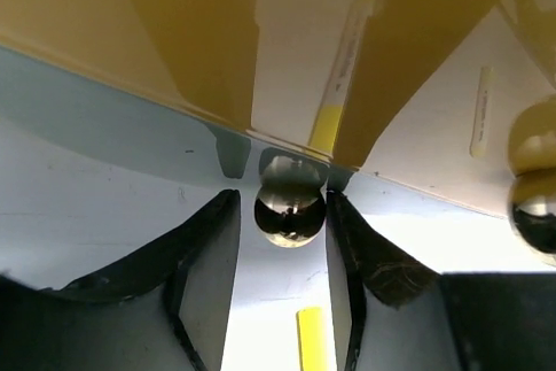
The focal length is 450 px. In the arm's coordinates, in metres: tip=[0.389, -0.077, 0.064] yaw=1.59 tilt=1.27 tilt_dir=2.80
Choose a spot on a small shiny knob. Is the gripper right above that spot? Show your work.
Small shiny knob: pixel (289, 203)
Going straight down, the gripper lands at: (281, 200)
Error right in the image ≈ -0.006 m
Error up in the image ≈ -0.002 m
Image right, in the arm's axes = (cos(yaw), sin(yaw)) = (cos(1.59), sin(1.59)) = (-0.019, 1.000)
Image up, in the arm's axes = (-sin(yaw), cos(yaw)) = (-1.000, -0.019)
Move = error right × image right + error up × image up = -0.006 × (-0.019, 1.000) + (-0.002) × (-1.000, -0.019) = (0.002, -0.006) m
New position = tip + move = (0.389, -0.077) + (0.002, -0.006) = (0.391, -0.083) m
Distance to move = √(0.002² + (-0.006)²) = 0.006 m
Lined up (within 0.02 m)? 0.006 < 0.02, so yes
